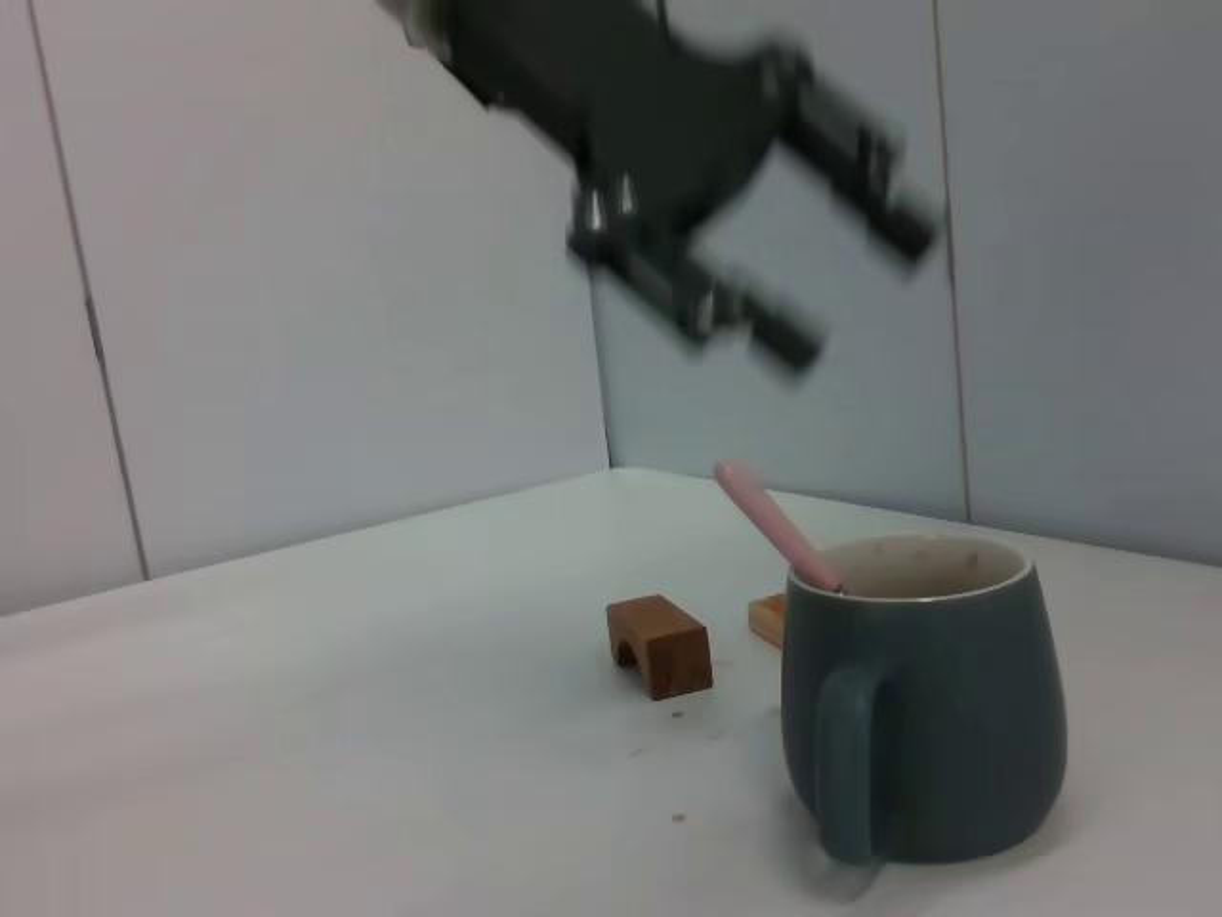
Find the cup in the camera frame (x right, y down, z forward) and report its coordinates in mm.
(90, 73, 351)
